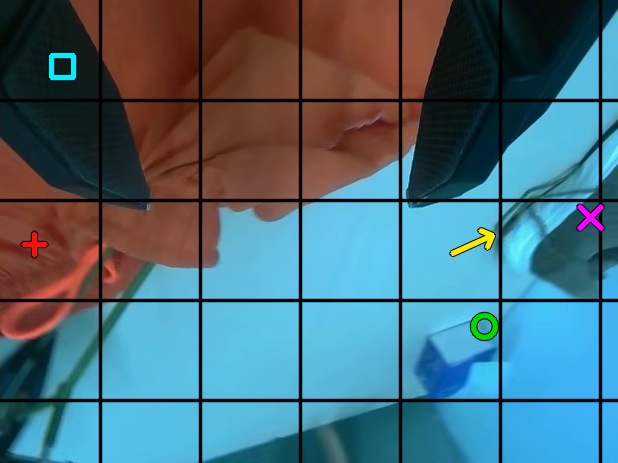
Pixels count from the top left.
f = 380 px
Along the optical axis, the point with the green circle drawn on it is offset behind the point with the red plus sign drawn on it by 428 mm.
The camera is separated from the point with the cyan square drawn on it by 69 mm.
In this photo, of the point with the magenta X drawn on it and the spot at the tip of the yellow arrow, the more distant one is the spot at the tip of the yellow arrow.
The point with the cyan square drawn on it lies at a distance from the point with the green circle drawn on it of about 696 mm.
